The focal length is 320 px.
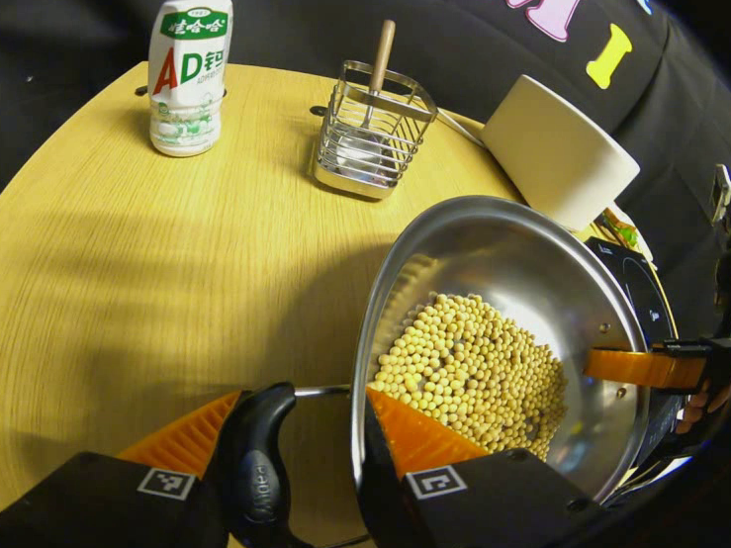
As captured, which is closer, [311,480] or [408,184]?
[311,480]

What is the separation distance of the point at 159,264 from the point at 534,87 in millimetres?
513

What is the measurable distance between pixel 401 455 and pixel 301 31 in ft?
2.070

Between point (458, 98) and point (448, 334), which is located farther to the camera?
point (458, 98)

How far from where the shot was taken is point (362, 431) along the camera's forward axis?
0.314ft

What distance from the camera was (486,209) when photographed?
0.667ft

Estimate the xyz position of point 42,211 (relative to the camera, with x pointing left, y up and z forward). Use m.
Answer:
(0.234, 0.050, 0.138)

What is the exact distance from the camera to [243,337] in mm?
164

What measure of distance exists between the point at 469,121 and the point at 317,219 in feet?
1.561

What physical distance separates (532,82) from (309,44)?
1.273 ft

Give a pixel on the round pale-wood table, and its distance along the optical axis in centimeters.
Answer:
(93, 270), 14.2 centimeters

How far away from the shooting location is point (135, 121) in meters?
0.222

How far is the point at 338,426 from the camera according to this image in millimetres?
153

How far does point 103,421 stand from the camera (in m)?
0.103

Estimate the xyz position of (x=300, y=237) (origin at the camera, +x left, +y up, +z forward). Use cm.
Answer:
(4.5, 2.9, 21.9)

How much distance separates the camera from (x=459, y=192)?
346 mm

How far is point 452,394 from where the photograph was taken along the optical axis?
0.615 feet

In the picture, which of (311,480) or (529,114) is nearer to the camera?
(311,480)
